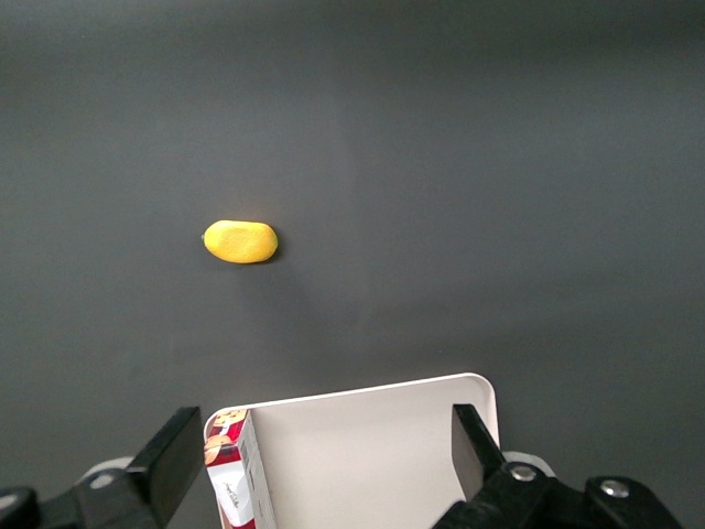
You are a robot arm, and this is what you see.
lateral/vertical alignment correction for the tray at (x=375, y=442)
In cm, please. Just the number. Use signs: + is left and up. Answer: -4.0, -23.8
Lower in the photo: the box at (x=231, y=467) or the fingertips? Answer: The box at (x=231, y=467)
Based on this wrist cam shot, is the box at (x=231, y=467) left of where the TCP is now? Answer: Yes
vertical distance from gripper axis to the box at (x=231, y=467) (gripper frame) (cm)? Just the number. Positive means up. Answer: -21.5
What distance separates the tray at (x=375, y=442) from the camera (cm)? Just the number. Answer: 56.1
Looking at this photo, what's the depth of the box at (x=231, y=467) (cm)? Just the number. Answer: 47.2
